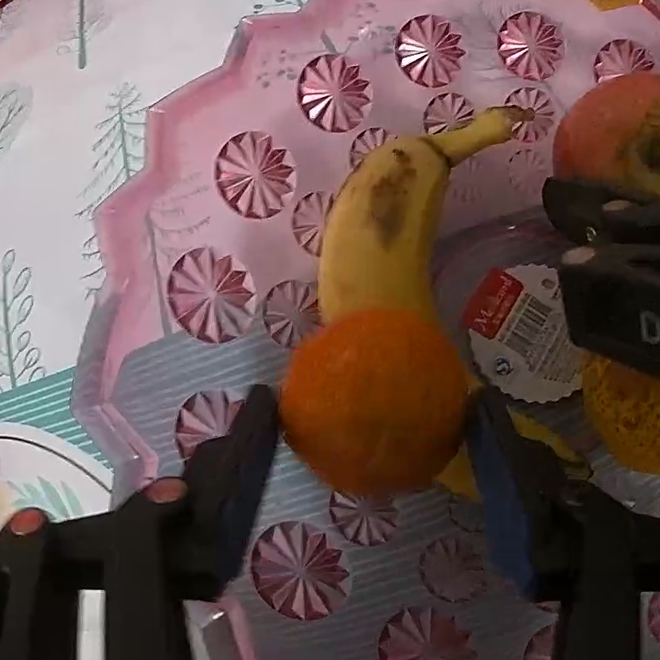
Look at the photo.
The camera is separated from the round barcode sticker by 17 centimeters.
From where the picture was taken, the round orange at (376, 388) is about 10 centimeters away.
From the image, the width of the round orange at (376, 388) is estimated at 4 centimeters.
